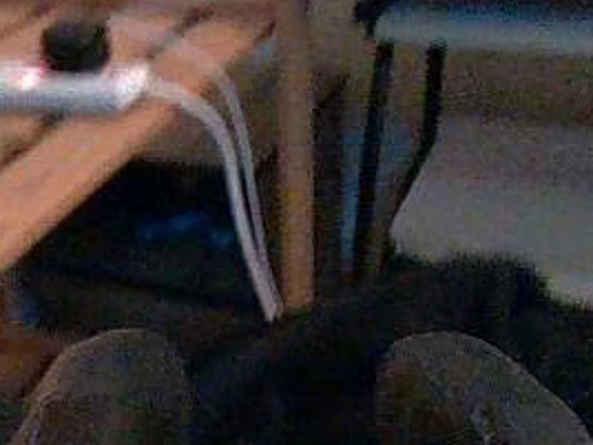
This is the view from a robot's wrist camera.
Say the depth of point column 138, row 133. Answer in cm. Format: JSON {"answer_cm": 65.3}
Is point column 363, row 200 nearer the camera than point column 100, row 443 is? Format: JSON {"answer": false}
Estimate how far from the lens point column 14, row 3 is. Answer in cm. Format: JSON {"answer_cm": 94.2}
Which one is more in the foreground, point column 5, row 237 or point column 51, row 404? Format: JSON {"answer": "point column 51, row 404"}
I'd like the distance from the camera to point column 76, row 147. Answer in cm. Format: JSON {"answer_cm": 63.1}
